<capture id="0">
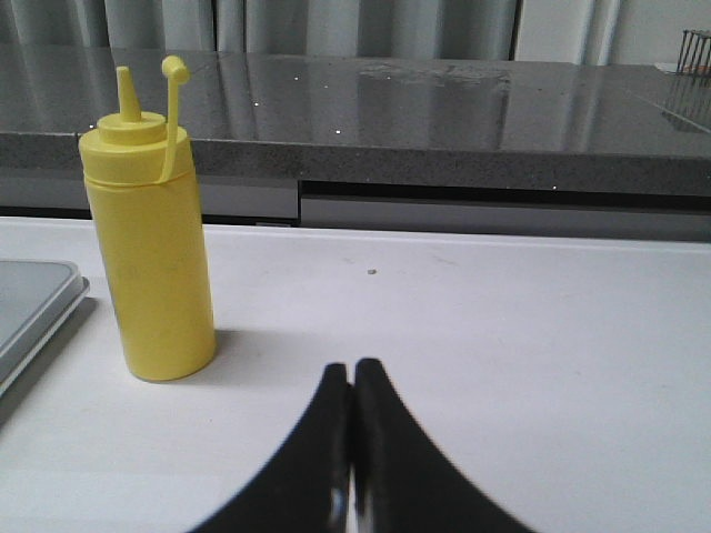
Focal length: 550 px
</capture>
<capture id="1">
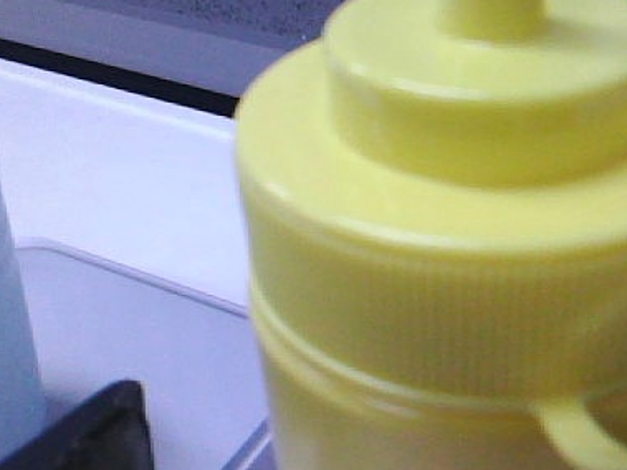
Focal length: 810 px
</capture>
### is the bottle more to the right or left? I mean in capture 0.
Left.

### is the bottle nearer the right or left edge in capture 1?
Right.

